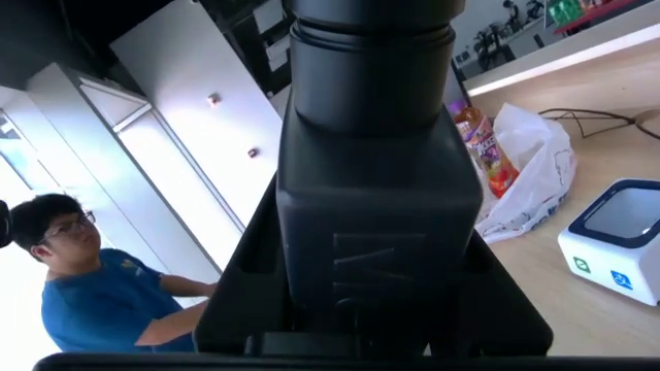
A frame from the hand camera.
How much distance lies between the surface at [617, 262] and the surface at [388, 101], point to point?
A: 37.8 cm
B: 143.0 cm
C: 278.1 cm
D: 73.6 cm
=> A
Tell me the distance between the camera and the surface at [458, 157].
A: 6.3 cm
B: 13.7 cm
C: 9.3 cm
D: 20.2 cm
=> A
Compute the depth of the surface at [178, 137] in camera coordinates.
A: 334.1 cm
B: 660.6 cm
=> A
